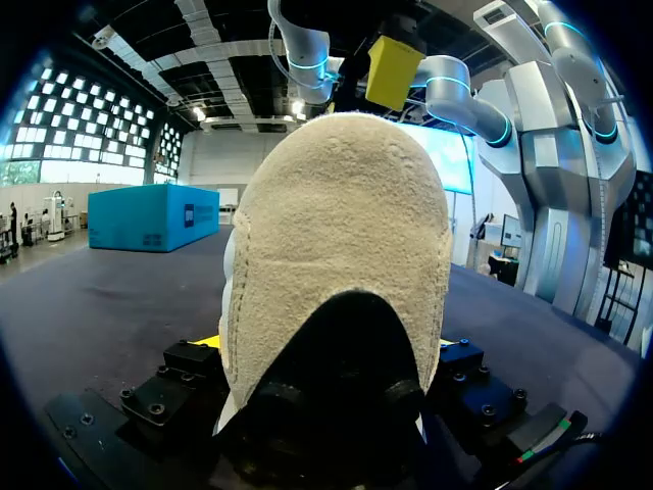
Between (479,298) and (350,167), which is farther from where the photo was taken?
(479,298)

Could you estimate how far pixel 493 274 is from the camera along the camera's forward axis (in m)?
1.87

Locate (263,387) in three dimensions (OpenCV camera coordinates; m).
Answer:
(-0.015, 0.033, 0.044)

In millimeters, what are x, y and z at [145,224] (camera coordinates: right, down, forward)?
(-363, -53, 325)

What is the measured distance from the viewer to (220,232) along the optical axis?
2.205ft

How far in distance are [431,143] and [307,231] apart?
7.508ft

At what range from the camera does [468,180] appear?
5.659ft

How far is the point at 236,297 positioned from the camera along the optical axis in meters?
0.05

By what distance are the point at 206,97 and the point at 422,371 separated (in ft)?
21.36

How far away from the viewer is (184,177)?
18.335 feet

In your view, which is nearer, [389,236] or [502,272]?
[389,236]

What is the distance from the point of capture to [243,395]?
0.05m

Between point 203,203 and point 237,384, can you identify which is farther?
point 203,203

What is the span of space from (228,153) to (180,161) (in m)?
1.77

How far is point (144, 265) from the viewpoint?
0.848ft

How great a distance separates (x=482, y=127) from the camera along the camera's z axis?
1.319ft

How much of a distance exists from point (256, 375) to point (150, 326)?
15.3 cm

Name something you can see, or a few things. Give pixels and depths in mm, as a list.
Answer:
- shoe (337, 256): 48 mm
